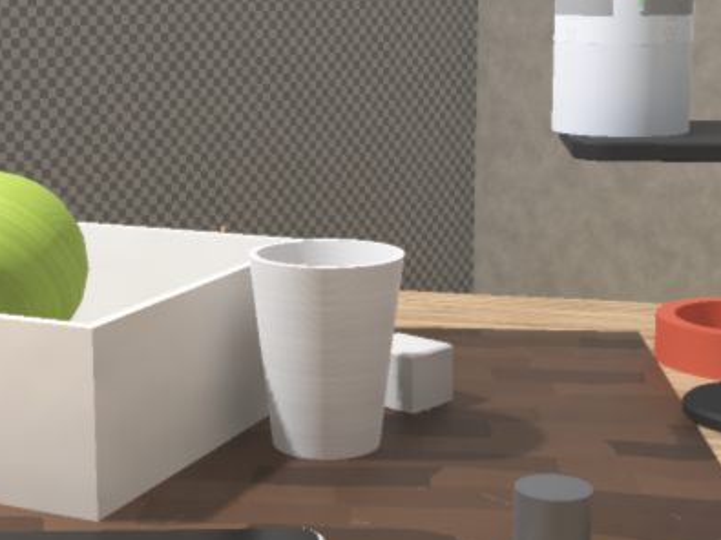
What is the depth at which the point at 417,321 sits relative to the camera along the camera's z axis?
0.864 metres

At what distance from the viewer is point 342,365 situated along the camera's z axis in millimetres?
599

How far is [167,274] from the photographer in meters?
0.735

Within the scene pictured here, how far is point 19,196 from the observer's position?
59.9 centimetres

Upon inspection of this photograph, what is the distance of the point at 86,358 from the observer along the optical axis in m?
0.526

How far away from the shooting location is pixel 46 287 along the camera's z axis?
1.956 feet

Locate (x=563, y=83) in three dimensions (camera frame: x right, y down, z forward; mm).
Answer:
(89, -83, 643)

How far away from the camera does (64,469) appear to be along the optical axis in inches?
21.22

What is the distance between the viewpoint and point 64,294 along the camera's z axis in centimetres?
60.6

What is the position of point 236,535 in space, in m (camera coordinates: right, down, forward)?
(-0.044, 0.093, 0.505)

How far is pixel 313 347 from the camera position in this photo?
1.956 ft
